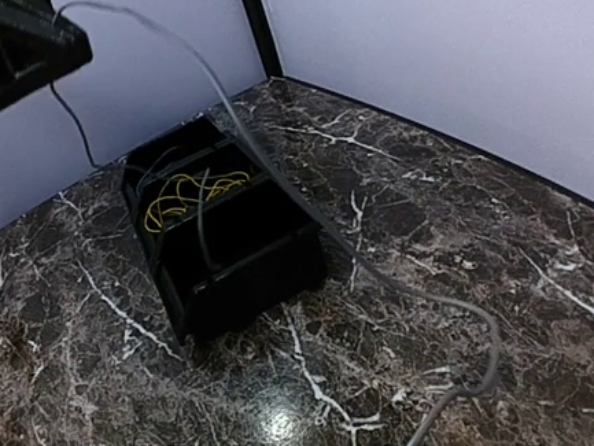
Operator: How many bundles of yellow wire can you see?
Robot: One
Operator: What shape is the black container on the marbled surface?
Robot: It is a long, open-topped rectangular box.
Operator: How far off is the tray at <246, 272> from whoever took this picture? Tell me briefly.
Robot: Around 0.432 m.
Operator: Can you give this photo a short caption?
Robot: Black divided bin on a dark marbled surface
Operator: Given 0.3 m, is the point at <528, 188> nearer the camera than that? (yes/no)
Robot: no
